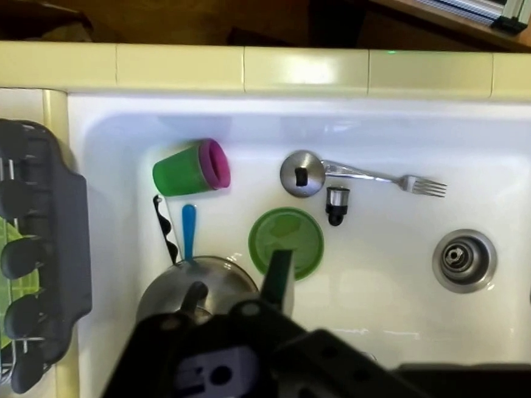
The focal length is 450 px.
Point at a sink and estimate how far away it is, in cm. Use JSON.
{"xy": [374, 280], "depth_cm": 76.9}
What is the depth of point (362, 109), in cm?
59.5
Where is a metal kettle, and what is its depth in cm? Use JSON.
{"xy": [227, 280], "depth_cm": 70.6}
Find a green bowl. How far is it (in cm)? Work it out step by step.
Pixel: (287, 231)
Opposite edges: (248, 235), (323, 248)
Size in pixels = sqrt((323 - 248)^2 + (248 - 235)^2) = 76 px
Actual size: about 12.3 cm
Depth = focal length * actual size / size in pixels = 450 * 12.3 / 76 = 72.8 cm
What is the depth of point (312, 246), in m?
0.73
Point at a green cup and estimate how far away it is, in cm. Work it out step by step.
Pixel: (182, 170)
Opposite edges: (153, 176), (227, 161)
Size in pixels = sqrt((227 - 153)^2 + (176 - 161)^2) = 76 px
Actual size: about 11.7 cm
Depth = focal length * actual size / size in pixels = 450 * 11.7 / 76 = 69.3 cm
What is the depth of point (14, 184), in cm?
45.2
